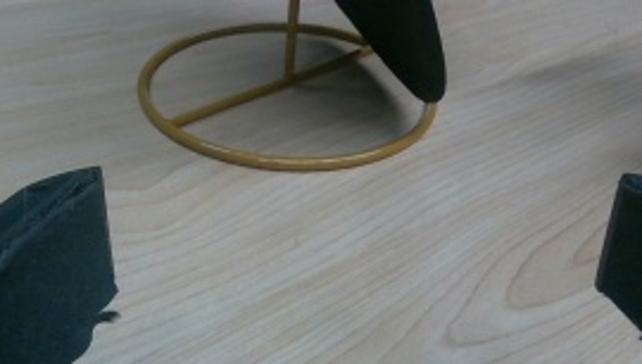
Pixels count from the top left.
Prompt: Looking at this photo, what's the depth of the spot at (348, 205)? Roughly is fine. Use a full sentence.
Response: The camera depth at the spot at (348, 205) is 8in.

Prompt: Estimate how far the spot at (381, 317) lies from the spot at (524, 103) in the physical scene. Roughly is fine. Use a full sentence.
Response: A straight line from the spot at (524, 103) to the spot at (381, 317) would be 7in long.

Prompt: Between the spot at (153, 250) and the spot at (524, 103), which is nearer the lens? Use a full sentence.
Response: Of the spot at (524, 103) and the spot at (153, 250), the camera is closer to the spot at (153, 250).

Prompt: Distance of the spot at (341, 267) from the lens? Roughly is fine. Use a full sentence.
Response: The estimated depth of the spot at (341, 267) from the camera is 7in.

